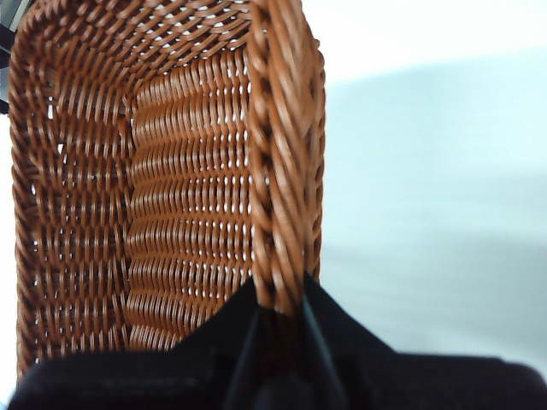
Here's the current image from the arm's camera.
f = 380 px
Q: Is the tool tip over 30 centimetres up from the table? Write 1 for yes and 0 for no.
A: 0
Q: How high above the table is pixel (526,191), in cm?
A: Pixel (526,191) is 0.0 centimetres above the table.
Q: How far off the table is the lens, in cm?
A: The camera is 29.2 centimetres above the table.
